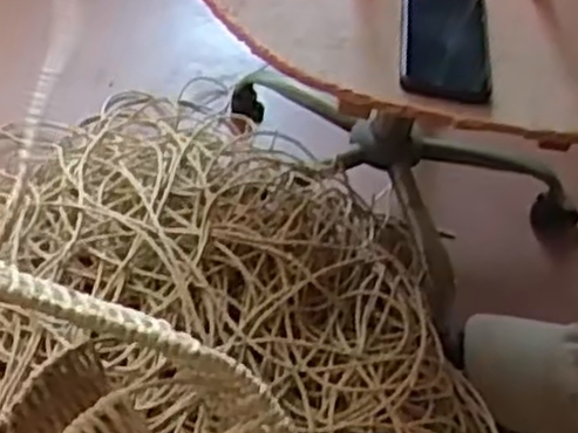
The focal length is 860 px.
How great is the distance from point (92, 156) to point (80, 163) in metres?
0.017

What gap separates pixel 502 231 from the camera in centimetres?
114.4

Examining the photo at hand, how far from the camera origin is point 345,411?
0.869 metres

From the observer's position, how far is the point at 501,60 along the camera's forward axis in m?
0.747

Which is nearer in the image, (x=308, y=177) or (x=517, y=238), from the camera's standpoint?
(x=308, y=177)

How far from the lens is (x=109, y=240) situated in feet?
3.126

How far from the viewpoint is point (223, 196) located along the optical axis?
3.186ft

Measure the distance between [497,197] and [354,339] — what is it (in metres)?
0.343

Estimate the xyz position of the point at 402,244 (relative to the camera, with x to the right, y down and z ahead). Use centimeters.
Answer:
(14.2, 3.5, 109.8)

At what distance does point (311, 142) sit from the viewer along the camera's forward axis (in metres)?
1.184

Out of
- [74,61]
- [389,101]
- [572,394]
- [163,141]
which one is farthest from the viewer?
[74,61]

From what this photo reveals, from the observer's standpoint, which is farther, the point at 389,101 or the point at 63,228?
the point at 63,228

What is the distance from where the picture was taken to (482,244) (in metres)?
1.149

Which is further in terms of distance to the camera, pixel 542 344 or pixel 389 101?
pixel 542 344

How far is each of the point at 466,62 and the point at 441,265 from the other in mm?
319

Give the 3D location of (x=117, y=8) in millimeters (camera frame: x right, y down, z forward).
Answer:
(-255, -310, 1282)

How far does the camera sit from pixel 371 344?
923mm

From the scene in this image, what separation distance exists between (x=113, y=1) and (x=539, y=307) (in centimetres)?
74.4

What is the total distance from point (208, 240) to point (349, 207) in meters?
0.175

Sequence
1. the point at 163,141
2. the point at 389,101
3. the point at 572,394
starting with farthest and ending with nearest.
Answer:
the point at 163,141
the point at 572,394
the point at 389,101

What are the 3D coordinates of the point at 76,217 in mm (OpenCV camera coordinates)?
(-243, 1, 976)

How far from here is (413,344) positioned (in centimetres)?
91.8

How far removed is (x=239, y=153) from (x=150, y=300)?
0.213 meters
